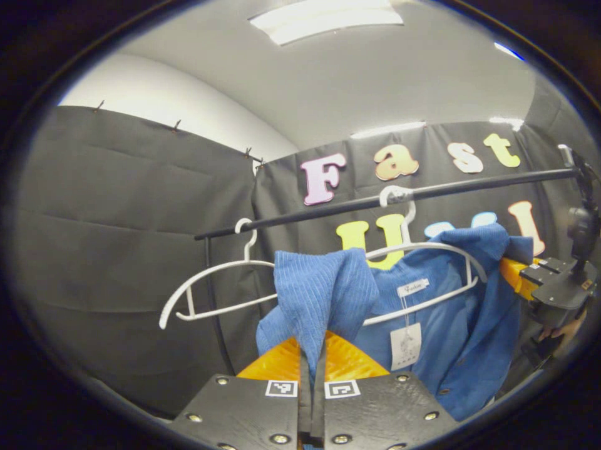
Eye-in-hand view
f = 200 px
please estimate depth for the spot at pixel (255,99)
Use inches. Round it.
Somewhere near 79 in.

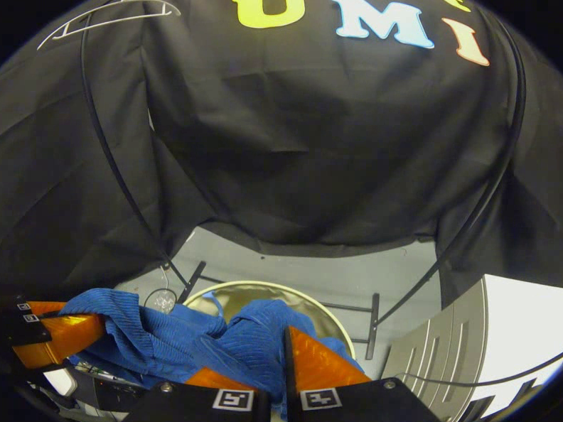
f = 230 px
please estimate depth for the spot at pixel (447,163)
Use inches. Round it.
Somewhere near 30 in.

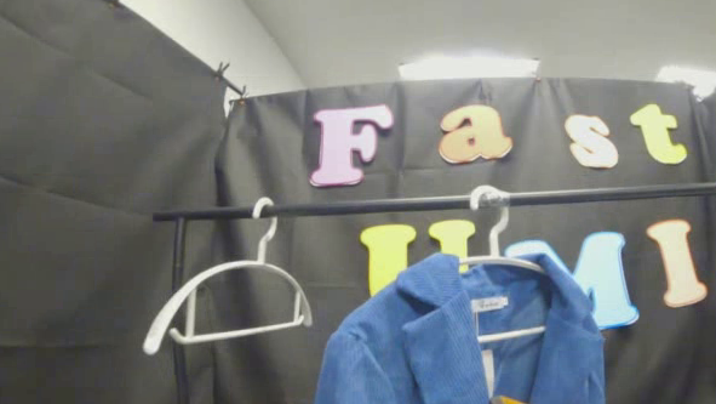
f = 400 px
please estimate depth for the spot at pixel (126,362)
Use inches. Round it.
Somewhere near 34 in.

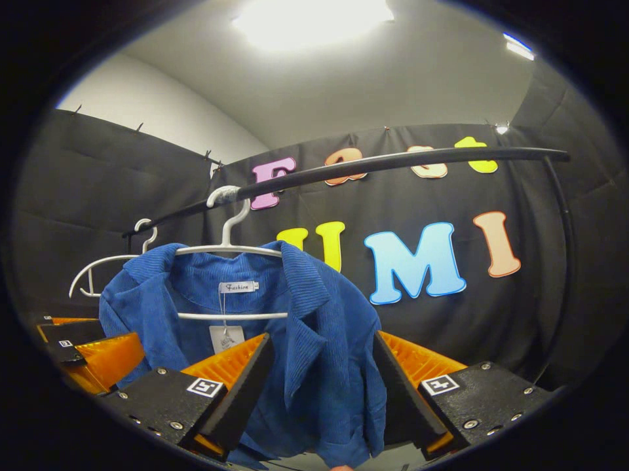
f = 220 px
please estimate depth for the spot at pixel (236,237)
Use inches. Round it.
Somewhere near 41 in.

